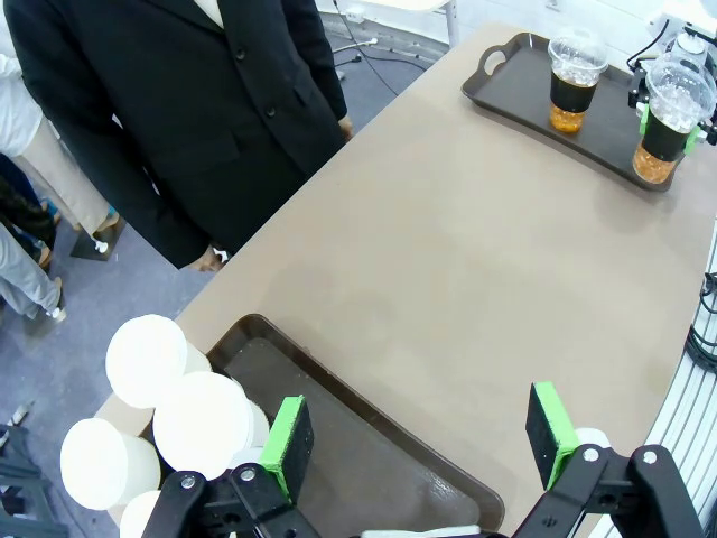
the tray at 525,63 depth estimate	68.3cm
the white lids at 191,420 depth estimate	29.8cm
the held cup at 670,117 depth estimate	32.0cm
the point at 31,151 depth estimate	130.3cm
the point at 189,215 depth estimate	67.9cm
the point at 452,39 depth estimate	117.8cm
